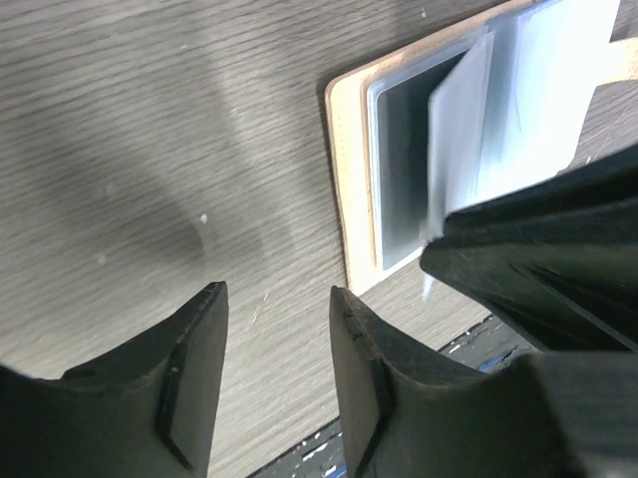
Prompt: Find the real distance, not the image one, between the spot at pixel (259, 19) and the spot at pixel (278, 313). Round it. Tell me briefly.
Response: Best guess: 0.12 m.

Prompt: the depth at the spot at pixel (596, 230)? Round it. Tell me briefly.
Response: Somewhere near 0.12 m.

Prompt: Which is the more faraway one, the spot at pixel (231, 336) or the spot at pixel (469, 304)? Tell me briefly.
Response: I'd go with the spot at pixel (469, 304).

